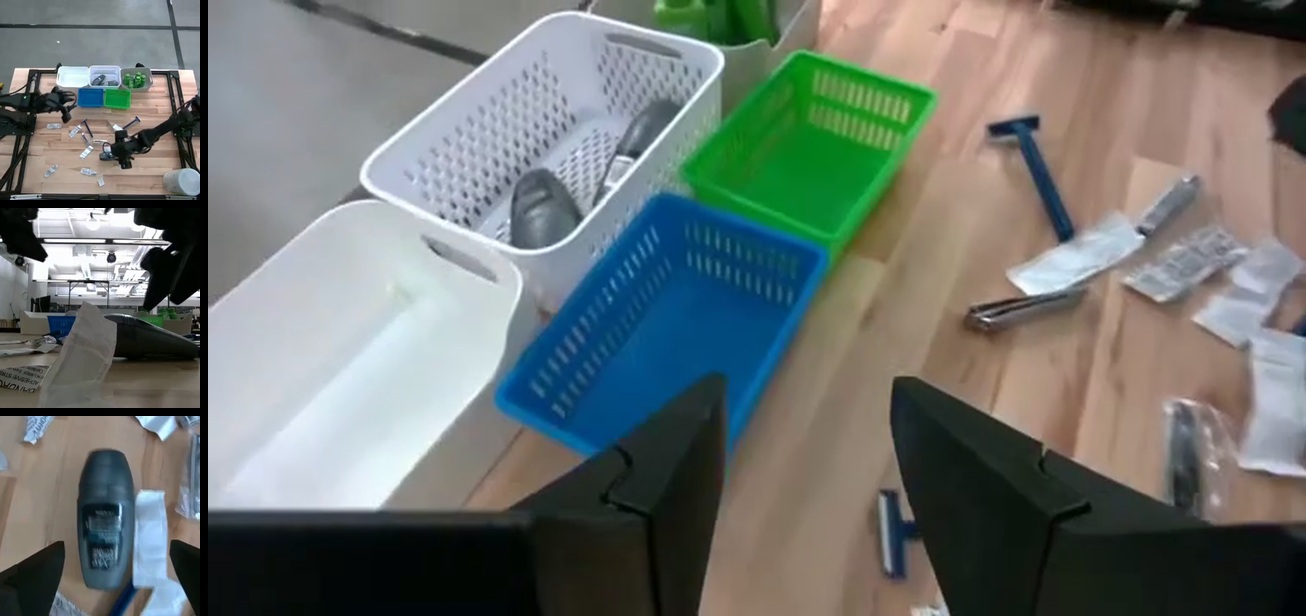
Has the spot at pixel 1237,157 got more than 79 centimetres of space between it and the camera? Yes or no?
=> no
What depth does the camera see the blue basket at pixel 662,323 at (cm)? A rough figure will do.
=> 34 centimetres
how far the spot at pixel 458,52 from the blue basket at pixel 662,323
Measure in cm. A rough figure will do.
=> 233 centimetres
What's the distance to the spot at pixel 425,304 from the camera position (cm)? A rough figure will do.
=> 35 centimetres
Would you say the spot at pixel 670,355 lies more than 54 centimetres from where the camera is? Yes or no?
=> no
